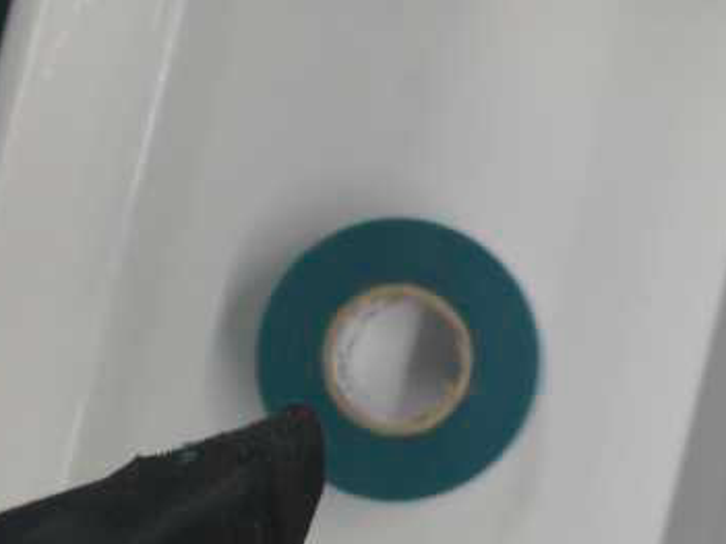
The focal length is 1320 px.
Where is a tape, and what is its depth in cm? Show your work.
Position in the image: (396, 327)
Endpoints: (312, 248), (489, 462)
Size in the image = √((489 − 312)² + (462 − 248)²) = 278 px
Physical size ≈ 6.9 cm
Depth = focal length × physical size ÷ size in the image = 1320 × 6.9 ÷ 278 = 32.8 cm
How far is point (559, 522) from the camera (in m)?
0.343
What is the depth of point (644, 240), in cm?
34.3
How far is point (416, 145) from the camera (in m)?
0.346
